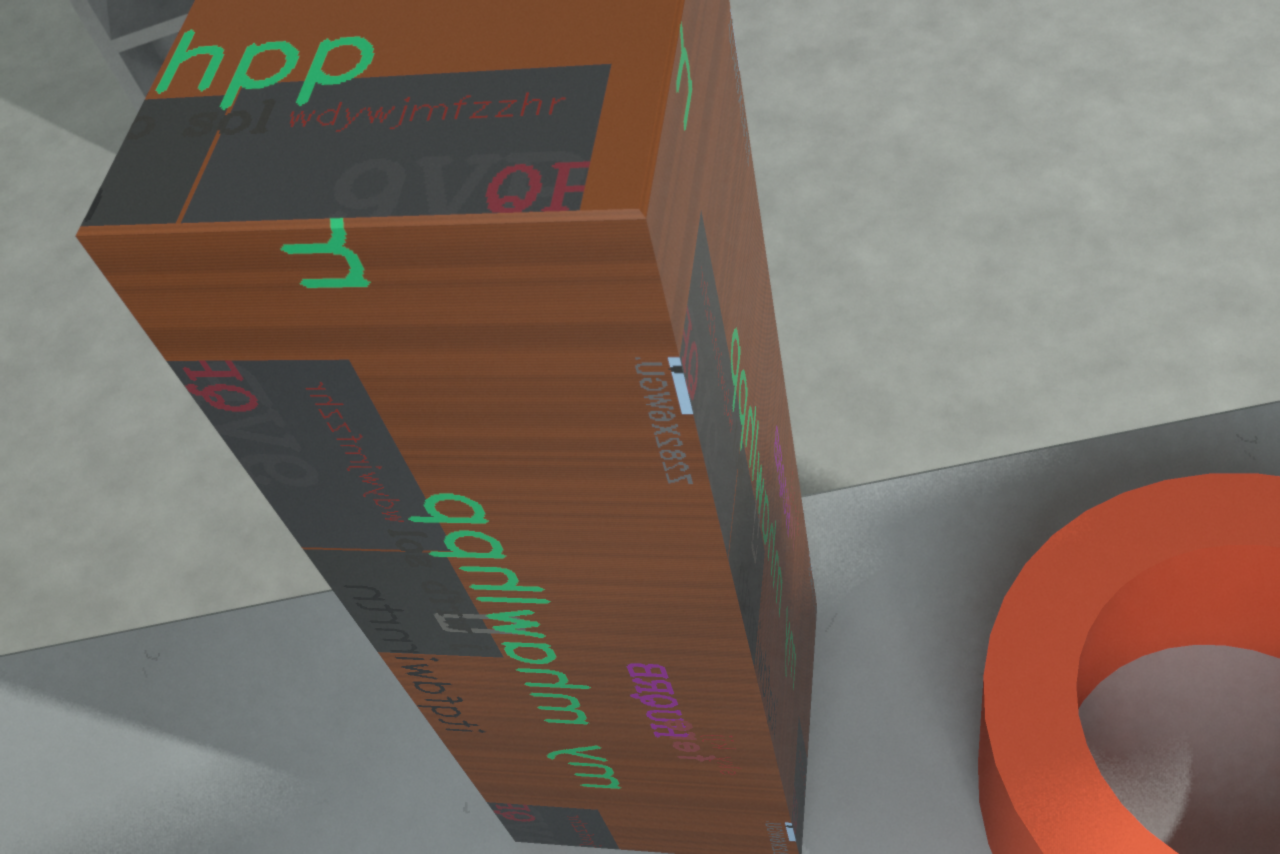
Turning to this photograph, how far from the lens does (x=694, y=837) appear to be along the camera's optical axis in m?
0.312

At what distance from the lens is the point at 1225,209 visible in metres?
1.423

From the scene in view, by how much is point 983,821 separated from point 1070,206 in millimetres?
1256

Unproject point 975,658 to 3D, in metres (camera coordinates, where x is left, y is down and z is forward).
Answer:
(-0.085, 0.059, 0.341)

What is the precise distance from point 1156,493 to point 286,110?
21.9 centimetres

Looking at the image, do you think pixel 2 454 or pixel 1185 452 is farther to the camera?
pixel 2 454

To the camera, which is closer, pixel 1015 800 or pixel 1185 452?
pixel 1015 800

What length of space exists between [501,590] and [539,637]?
1.7 cm

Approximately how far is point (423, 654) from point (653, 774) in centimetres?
6.3

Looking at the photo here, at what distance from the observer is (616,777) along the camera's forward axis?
28.7 cm

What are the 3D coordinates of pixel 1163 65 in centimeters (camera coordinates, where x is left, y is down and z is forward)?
(-61.1, -42.2, 156.6)

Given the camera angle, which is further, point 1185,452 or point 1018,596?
point 1185,452

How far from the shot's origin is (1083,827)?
26.5 centimetres

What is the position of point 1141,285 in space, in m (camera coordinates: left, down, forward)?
(-0.516, -0.146, 1.383)

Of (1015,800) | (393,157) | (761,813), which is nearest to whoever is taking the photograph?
(393,157)

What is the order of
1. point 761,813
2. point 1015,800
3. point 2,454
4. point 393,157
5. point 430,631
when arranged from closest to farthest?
point 393,157 < point 430,631 < point 1015,800 < point 761,813 < point 2,454

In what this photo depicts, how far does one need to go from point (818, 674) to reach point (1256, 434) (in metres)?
0.137

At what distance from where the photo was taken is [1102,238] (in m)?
1.429

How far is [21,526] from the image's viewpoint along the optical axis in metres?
1.456

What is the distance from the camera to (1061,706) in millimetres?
280

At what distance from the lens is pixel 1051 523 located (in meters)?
0.359

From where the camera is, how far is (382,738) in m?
0.357

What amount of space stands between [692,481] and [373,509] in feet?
0.171
